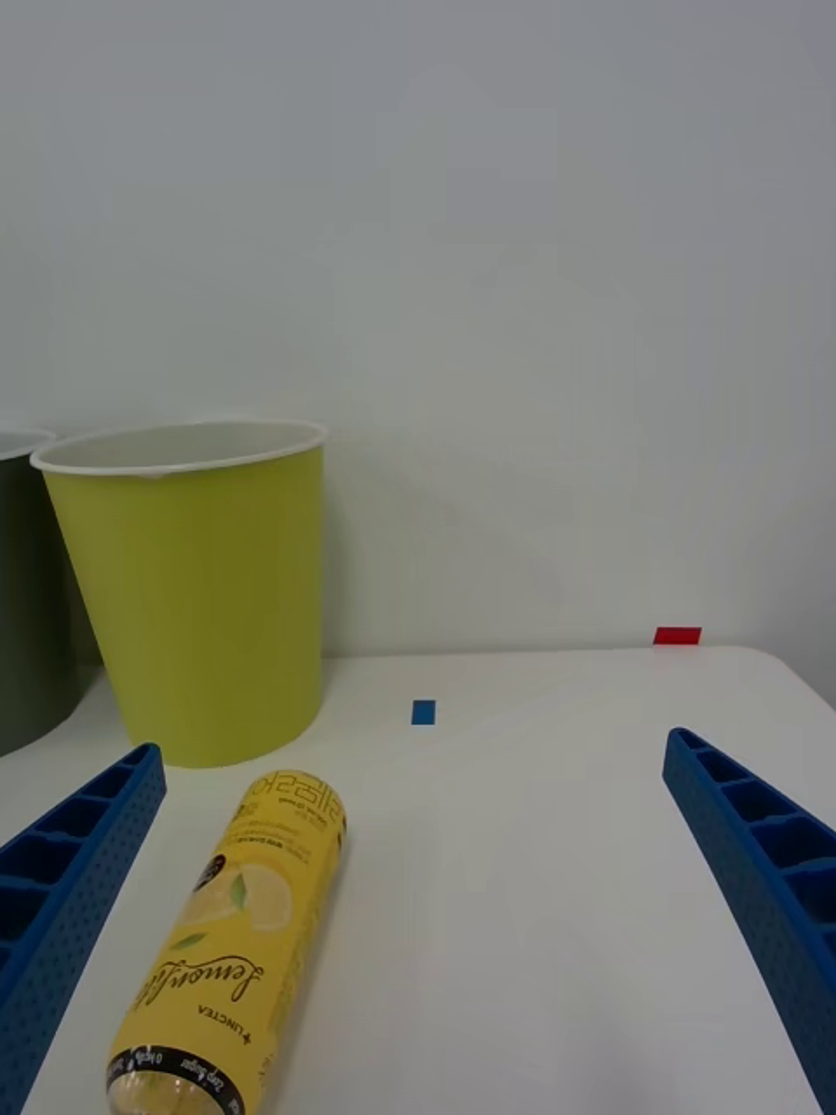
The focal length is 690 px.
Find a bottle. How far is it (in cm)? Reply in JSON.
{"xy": [234, 959], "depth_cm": 28.0}
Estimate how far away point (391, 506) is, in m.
0.61
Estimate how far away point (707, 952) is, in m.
0.34
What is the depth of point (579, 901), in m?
0.38
